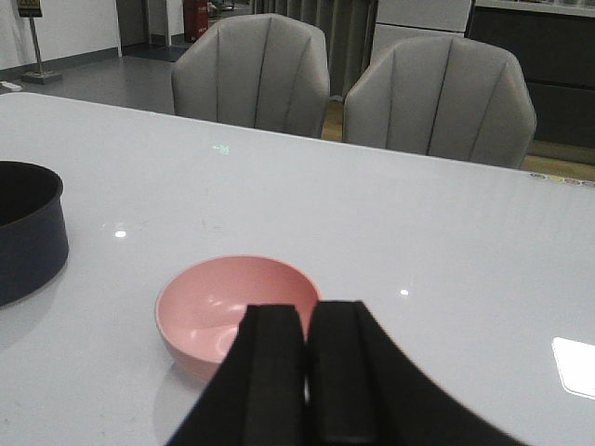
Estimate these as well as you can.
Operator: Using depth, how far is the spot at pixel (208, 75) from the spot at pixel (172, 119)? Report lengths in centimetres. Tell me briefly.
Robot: Estimated: 48.5 centimeters.
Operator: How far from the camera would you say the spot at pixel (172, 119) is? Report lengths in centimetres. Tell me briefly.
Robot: Depth: 95.2 centimeters.
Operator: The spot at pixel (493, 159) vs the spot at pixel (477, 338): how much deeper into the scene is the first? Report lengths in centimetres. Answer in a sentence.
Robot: The gap is 73.6 centimeters.
